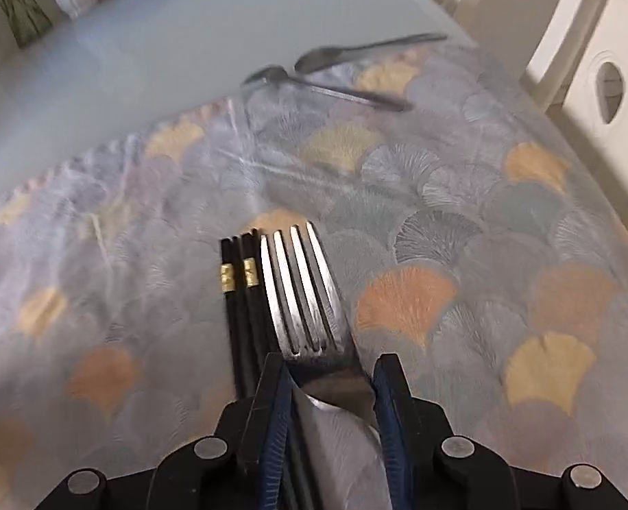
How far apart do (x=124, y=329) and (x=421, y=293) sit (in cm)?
19.6

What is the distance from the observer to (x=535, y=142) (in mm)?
283

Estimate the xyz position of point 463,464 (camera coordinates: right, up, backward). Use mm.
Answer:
(29, -40, -70)

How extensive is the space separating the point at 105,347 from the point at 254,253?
0.403ft

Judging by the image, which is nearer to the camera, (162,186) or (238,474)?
(238,474)

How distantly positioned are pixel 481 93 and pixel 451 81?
0.030 metres

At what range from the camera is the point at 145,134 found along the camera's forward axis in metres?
0.367

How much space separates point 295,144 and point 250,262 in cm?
11.0

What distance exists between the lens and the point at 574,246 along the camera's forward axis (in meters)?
0.233

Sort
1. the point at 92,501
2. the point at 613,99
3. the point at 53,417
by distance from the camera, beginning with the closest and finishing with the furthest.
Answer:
the point at 92,501
the point at 53,417
the point at 613,99

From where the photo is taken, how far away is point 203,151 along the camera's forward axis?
1.113ft

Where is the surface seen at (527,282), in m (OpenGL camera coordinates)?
(0.128, -0.016, -0.229)

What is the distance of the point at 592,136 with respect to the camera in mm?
316

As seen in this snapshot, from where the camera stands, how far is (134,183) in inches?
13.27

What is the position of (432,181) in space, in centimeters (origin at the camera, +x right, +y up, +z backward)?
(8.2, 5.1, -28.1)

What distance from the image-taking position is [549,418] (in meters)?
0.187

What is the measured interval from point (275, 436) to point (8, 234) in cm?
39.6

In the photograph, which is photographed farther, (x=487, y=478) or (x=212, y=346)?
(x=212, y=346)

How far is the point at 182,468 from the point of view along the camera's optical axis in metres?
0.070

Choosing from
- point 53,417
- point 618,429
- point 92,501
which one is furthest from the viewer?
point 53,417

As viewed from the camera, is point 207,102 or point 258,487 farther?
point 207,102

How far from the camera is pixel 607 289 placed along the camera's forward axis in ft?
0.702

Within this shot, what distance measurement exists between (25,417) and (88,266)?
0.129m
